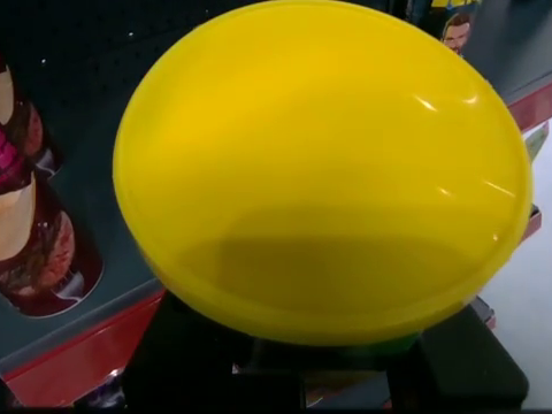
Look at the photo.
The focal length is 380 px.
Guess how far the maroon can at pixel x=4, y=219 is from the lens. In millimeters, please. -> approximately 191 mm
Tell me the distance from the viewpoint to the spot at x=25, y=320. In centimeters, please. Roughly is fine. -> approximately 25 cm
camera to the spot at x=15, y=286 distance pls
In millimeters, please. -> approximately 220 mm
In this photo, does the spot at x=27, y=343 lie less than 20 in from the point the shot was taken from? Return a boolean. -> true
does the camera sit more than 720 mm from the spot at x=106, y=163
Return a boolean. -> false
